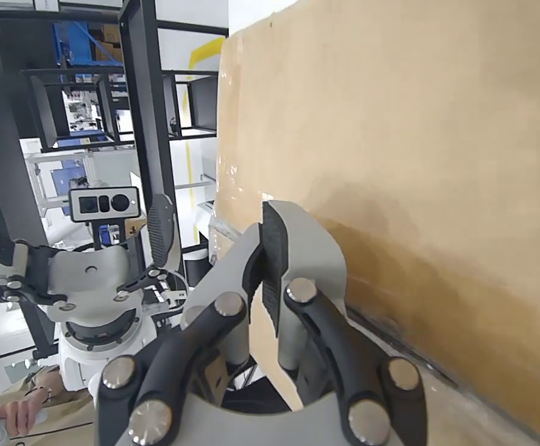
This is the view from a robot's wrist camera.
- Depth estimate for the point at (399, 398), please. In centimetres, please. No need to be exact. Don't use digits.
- Seven centimetres.
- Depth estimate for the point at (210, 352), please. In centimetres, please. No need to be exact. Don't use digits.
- Eight centimetres.
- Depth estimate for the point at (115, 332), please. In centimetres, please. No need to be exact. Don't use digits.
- Twenty-seven centimetres.
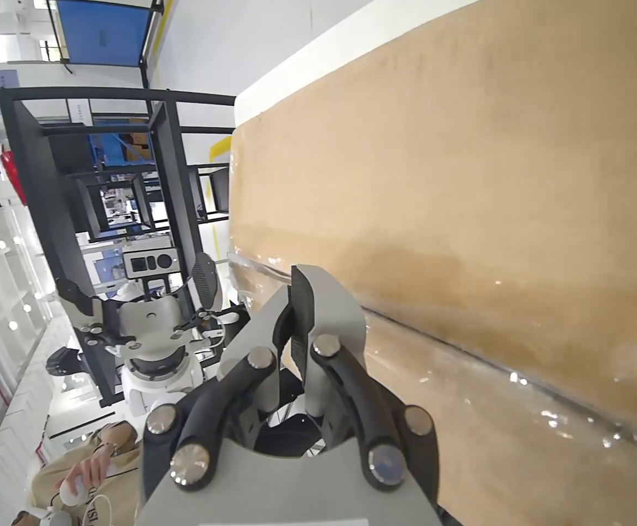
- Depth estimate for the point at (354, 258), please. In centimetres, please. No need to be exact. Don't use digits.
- Fifteen centimetres.
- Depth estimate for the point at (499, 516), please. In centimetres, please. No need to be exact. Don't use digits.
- Eleven centimetres.
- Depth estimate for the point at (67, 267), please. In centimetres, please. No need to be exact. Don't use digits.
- Fifty-nine centimetres.
